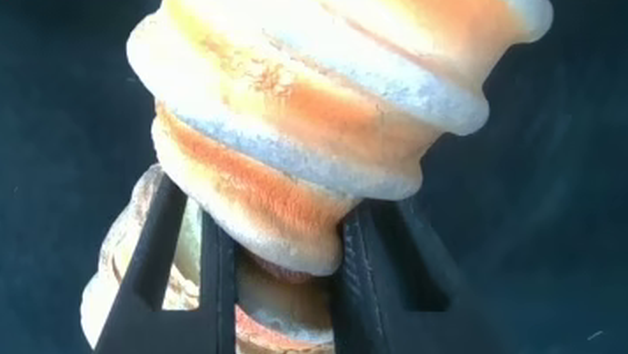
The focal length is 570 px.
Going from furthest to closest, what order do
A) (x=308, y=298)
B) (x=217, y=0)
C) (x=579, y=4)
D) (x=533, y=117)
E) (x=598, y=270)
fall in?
(x=598, y=270) > (x=533, y=117) > (x=579, y=4) > (x=308, y=298) > (x=217, y=0)

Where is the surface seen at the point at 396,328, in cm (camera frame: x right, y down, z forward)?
(1.1, 2.0, 8.0)

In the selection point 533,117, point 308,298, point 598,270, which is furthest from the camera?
point 598,270

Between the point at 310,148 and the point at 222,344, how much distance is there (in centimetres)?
3.0

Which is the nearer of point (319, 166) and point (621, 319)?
point (319, 166)

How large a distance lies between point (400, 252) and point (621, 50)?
0.126 metres

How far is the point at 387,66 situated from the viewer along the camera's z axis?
0.080 metres

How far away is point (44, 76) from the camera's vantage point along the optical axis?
7.65 inches

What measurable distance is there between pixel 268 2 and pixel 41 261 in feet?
0.675

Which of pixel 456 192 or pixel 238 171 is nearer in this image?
pixel 238 171

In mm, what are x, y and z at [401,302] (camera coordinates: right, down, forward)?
(13, 19, 90)

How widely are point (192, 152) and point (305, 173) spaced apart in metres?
0.018

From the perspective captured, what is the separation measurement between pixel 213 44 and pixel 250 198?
0.077 ft

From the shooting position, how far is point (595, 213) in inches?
8.18

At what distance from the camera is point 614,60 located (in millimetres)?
183

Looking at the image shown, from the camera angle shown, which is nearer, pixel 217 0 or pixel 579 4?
pixel 217 0

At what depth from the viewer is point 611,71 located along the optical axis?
18.5 cm

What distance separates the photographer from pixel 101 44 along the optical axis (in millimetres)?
186

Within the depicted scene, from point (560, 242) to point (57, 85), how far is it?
0.613ft

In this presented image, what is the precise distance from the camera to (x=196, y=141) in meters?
0.088

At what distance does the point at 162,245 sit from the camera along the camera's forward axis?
0.089m

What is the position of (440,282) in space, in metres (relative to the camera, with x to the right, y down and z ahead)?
(0.018, 0.015, 0.088)

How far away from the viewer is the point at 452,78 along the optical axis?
0.086m
